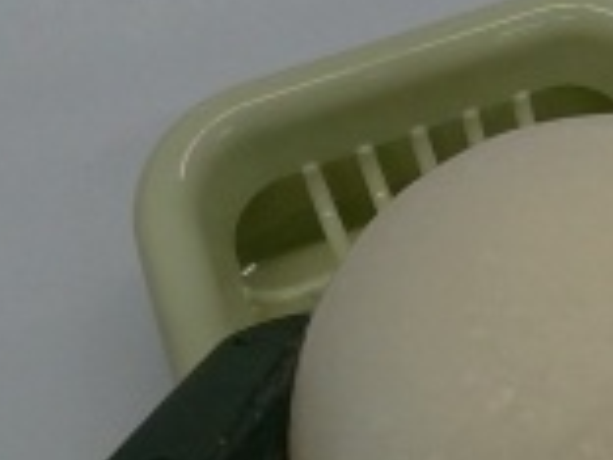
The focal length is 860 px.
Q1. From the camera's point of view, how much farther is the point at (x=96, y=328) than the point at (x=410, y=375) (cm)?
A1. 8.1 cm

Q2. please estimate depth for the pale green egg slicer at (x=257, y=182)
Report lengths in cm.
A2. 13.3 cm

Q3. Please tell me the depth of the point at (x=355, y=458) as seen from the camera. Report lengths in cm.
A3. 7.1 cm

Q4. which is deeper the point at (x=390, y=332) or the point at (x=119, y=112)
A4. The point at (x=119, y=112)

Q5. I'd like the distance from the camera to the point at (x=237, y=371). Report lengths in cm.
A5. 8.5 cm

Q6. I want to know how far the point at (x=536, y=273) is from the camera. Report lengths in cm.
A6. 7.1 cm

